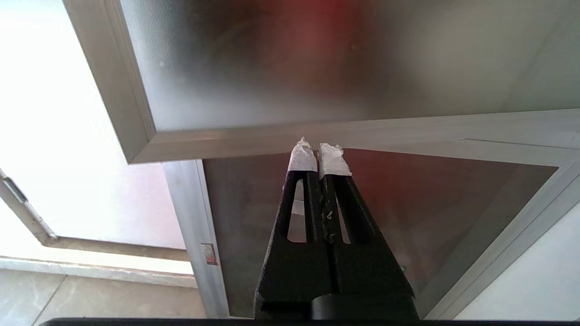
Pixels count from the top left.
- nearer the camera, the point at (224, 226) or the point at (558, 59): point at (558, 59)
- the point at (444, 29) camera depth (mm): 316
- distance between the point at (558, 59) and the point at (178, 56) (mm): 451
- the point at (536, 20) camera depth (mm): 304
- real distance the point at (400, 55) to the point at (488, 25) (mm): 93
